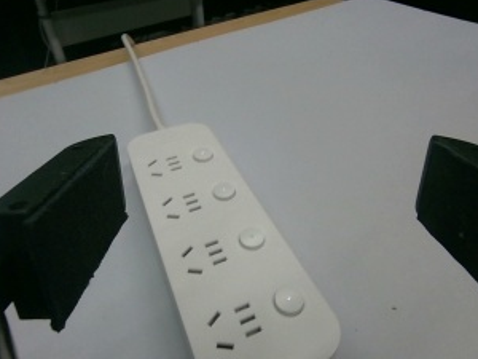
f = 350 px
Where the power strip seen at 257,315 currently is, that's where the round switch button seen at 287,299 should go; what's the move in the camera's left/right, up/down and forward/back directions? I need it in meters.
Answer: 0.015 metres left; 0.006 metres down; 0.004 metres back
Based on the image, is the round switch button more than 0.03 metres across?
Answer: Nope
